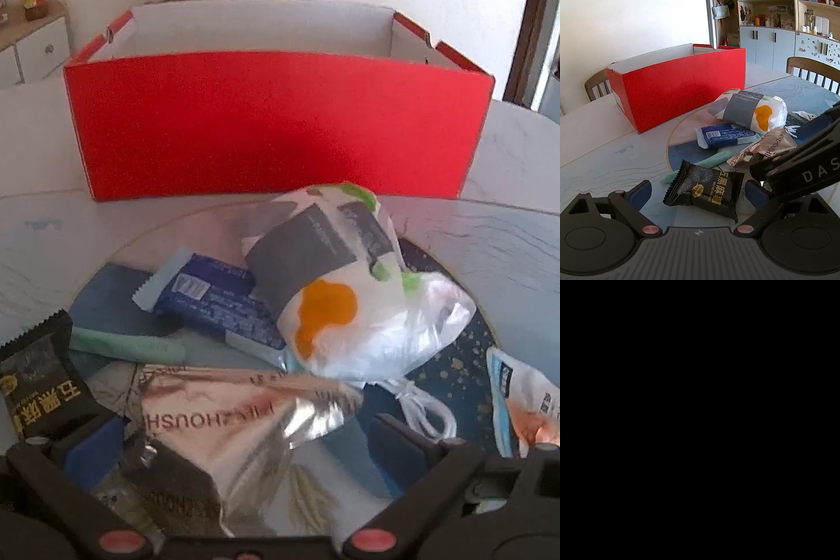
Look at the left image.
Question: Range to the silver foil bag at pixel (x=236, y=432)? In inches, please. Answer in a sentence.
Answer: The silver foil bag at pixel (x=236, y=432) is at a depth of 4.6 inches.

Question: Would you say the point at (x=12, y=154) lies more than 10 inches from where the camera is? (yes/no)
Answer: Yes

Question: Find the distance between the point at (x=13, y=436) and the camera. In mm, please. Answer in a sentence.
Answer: Seen from the camera, the point at (x=13, y=436) lies at a depth of 162 millimeters.

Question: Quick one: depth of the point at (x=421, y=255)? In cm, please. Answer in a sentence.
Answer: Measured from the camera, the point at (x=421, y=255) is 26.4 centimeters away.

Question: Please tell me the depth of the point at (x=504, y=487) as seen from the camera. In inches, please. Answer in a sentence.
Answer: Looking through the camera, the point at (x=504, y=487) is about 3.0 inches away.

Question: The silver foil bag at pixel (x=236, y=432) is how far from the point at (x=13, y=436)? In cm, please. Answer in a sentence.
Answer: The silver foil bag at pixel (x=236, y=432) lies at a distance from the point at (x=13, y=436) of about 12.5 centimeters.

